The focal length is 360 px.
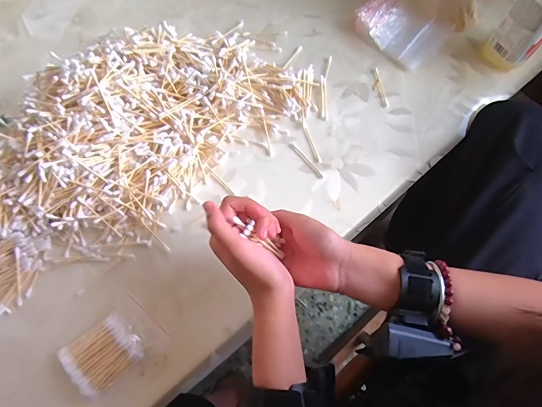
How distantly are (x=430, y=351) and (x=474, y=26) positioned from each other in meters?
0.493

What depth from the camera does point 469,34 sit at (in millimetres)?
537

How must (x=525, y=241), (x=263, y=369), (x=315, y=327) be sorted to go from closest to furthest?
(x=263, y=369), (x=525, y=241), (x=315, y=327)

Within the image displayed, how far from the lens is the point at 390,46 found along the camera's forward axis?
53.0 centimetres

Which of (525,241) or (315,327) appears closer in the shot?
(525,241)

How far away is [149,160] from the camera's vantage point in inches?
18.87

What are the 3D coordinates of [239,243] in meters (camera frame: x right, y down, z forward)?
(-0.026, 0.034, 0.309)

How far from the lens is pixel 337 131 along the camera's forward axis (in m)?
0.514

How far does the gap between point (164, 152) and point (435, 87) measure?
395 mm

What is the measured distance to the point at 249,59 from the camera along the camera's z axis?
542 millimetres

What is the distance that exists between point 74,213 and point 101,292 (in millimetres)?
101

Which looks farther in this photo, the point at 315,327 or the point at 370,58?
the point at 315,327

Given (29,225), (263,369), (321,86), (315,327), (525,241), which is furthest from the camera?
(315,327)

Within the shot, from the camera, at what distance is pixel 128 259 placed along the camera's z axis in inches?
18.21

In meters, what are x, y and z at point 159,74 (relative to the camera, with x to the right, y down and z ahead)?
(-0.150, -0.175, 0.505)

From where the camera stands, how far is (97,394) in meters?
0.405

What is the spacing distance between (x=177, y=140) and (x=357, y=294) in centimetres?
30.9

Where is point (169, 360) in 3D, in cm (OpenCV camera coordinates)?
(-11.4, 17.9, 42.4)

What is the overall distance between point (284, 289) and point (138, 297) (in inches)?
8.23

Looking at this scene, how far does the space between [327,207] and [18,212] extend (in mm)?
378

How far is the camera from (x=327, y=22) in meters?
0.567

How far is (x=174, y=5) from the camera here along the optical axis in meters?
0.605
